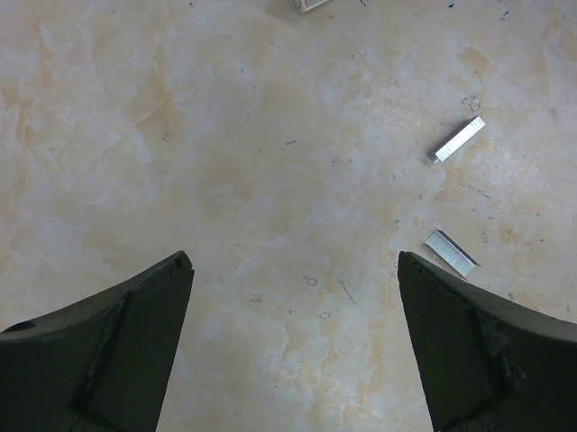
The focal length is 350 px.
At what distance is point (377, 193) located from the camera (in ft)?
0.747

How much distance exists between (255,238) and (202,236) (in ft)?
0.116

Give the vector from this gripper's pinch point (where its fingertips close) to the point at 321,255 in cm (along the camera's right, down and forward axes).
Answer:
(1.8, 0.6, 8.2)

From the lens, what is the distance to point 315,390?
9.30 inches

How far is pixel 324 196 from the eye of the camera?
22.9cm

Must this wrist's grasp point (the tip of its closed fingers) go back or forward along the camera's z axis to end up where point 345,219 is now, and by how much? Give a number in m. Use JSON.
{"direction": "forward", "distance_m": 0.080}

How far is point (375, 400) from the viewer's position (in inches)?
9.25

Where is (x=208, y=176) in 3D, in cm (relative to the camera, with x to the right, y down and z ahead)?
(-5.5, -2.6, 23.1)

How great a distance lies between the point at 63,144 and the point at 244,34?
14.1cm

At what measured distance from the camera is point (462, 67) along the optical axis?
22.2 cm

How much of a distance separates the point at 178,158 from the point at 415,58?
16.6 centimetres

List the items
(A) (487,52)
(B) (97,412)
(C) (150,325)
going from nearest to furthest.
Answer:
(B) (97,412) < (C) (150,325) < (A) (487,52)

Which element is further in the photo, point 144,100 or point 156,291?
point 144,100

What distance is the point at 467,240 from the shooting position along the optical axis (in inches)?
8.94

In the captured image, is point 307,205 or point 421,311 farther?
point 307,205

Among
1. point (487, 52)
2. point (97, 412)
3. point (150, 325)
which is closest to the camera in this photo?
point (97, 412)

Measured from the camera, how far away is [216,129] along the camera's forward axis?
23.0 centimetres

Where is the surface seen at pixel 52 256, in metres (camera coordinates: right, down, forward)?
(-0.164, 0.027, 0.238)

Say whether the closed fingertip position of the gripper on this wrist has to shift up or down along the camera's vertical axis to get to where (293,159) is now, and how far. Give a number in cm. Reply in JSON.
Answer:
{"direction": "up", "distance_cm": 5.6}

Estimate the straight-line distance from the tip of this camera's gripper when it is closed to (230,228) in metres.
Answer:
0.094

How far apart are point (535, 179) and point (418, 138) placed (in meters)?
0.080

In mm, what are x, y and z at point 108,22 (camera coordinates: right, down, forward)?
(-121, -127, 229)

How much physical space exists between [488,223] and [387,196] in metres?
0.068

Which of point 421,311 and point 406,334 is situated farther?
point 406,334

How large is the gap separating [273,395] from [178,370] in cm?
6.7

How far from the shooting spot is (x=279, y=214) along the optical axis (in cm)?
23.1

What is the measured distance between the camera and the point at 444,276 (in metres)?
0.111
